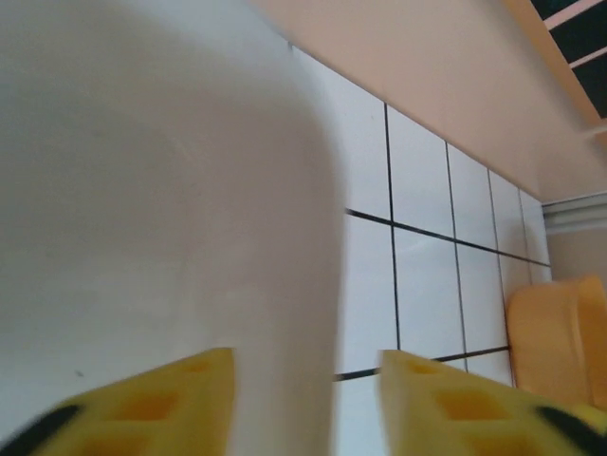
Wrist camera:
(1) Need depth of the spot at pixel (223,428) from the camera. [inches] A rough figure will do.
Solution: Depth: 3in.
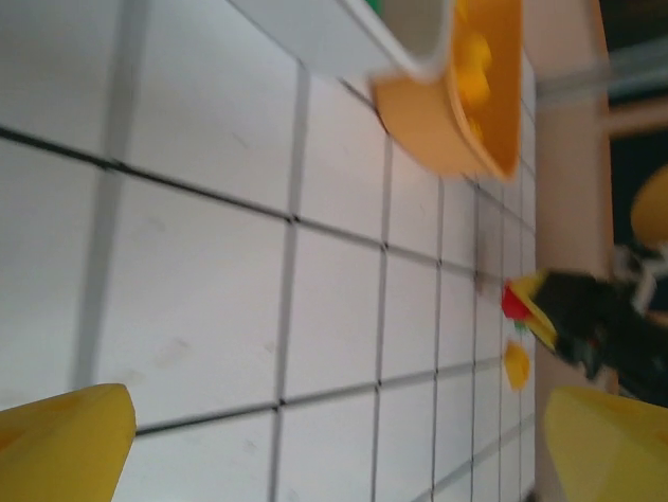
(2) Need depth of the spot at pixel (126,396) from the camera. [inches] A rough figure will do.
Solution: Depth: 4in.
